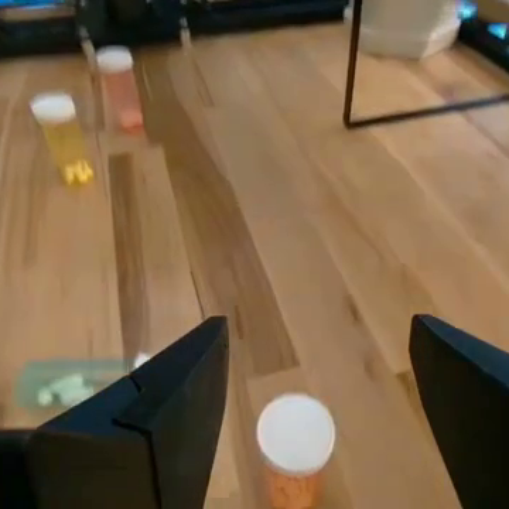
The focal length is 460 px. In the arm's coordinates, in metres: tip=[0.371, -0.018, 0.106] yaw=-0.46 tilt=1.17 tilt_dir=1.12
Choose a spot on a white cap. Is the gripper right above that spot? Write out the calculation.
White cap: pixel (294, 430)
Going straight down, the gripper lands at: (318, 438)
Offset right in the image ≈ -0.007 m
Offset up in the image ≈ 0.003 m
Image right, in the arm's axes = (cos(yaw), sin(yaw)) = (cos(-0.46), sin(-0.46)) = (0.896, -0.444)
Image up, in the arm's axes = (-sin(yaw), cos(yaw)) = (0.444, 0.896)
Move = offset right × image right + offset up × image up = -0.007 × (0.896, -0.444) + 0.003 × (0.444, 0.896) = (-0.005, 0.006) m
Goal = tip + move = (0.371, -0.018) + (-0.005, 0.006) = (0.366, -0.012) m
Length of the move = √((-0.005)² + 0.006²) = 0.008 m
Lined up (within 0.02 m)? 0.008 < 0.02, so yes
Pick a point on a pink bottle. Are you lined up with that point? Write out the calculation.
Pink bottle: pixel (112, 57)
Going straight down, the gripper lands at: (318, 438)
Offset right in the image ≈ -0.148 m
Offset up in the image ≈ 0.306 m
Image right, in the arm's axes = (cos(yaw), sin(yaw)) = (cos(-0.46), sin(-0.46)) = (0.896, -0.444)
Image up, in the arm's axes = (-sin(yaw), cos(yaw)) = (0.444, 0.896)
Move = offset right × image right + offset up × image up = -0.148 × (0.896, -0.444) + 0.306 × (0.444, 0.896) = (0.003, 0.340) m
Goal = tip + move = (0.371, -0.018) + (0.003, 0.340) = (0.374, 0.322) m
Length of the move = √(0.003² + 0.340²) = 0.340 m
Lined up (within 0.02 m)? 0.340 ≥ 0.02, so no
